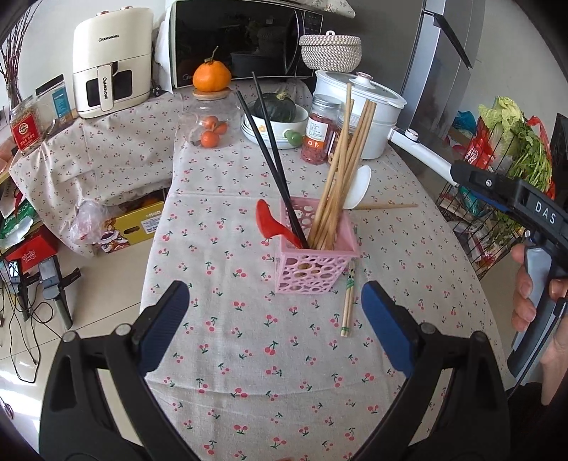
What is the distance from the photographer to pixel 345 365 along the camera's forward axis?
8.12 inches

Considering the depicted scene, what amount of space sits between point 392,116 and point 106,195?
2.426ft

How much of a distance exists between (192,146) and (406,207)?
492 mm

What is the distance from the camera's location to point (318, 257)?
0.668ft

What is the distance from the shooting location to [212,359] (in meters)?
0.200

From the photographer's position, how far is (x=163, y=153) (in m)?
0.546

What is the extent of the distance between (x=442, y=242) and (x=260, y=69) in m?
0.640

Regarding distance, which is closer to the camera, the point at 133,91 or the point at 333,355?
the point at 333,355

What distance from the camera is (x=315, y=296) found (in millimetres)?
268

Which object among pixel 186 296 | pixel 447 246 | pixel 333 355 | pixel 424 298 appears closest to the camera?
pixel 186 296

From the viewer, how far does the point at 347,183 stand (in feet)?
0.706

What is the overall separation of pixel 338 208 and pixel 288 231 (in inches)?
2.69

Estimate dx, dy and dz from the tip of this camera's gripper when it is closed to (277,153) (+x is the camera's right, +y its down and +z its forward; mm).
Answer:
(3, -103, 75)

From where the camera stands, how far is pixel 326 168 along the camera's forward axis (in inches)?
17.85

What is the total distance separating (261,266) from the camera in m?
0.290

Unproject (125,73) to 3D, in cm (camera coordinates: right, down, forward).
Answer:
(-36.5, -36.5, 34.3)

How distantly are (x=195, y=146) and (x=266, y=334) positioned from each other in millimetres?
413

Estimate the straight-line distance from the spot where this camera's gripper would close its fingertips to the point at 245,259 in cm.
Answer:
16.8

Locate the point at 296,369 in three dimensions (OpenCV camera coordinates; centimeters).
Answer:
(2.5, 16.2, 20.2)

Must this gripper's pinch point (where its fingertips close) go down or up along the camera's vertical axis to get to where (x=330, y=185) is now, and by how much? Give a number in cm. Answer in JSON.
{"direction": "up", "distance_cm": 7.5}

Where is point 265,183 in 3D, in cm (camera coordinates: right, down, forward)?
(-1.7, -7.3, 39.8)

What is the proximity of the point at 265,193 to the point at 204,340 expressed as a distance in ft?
0.842

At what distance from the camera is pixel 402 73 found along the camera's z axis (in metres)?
0.489

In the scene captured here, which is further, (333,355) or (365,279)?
(365,279)

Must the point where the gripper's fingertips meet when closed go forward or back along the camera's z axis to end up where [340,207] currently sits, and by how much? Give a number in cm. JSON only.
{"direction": "forward", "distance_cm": 9.5}

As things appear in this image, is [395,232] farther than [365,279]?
Yes

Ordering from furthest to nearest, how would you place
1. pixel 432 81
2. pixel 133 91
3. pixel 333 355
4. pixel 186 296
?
1. pixel 432 81
2. pixel 133 91
3. pixel 333 355
4. pixel 186 296
